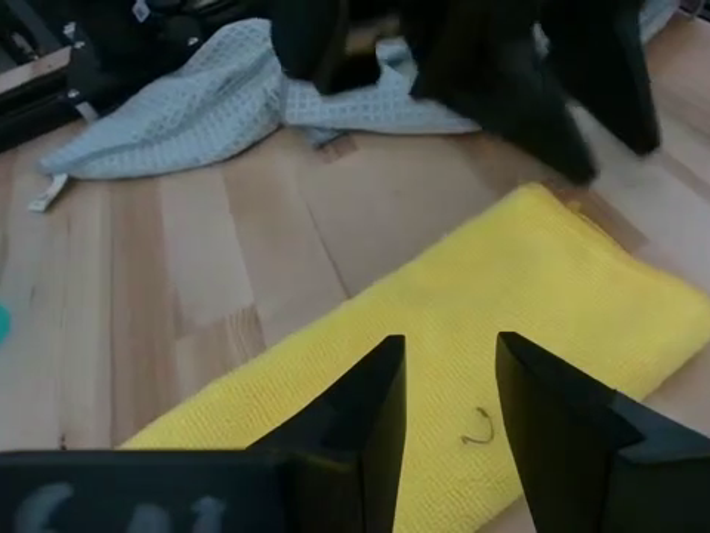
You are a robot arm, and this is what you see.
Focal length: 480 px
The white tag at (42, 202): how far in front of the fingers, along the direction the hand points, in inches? About 9.7 in.
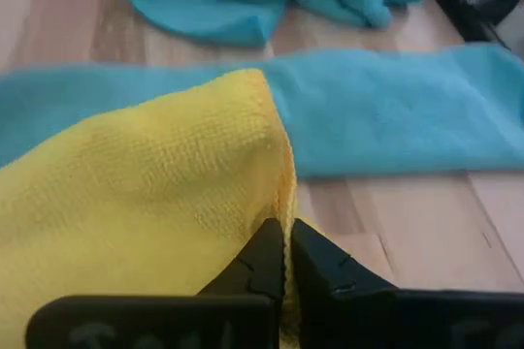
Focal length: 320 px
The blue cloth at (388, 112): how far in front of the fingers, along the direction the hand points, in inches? About 4.5 in.
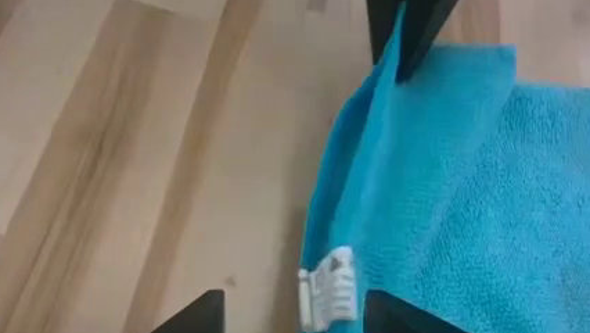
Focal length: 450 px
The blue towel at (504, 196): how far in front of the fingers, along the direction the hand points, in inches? About 2.8 in.
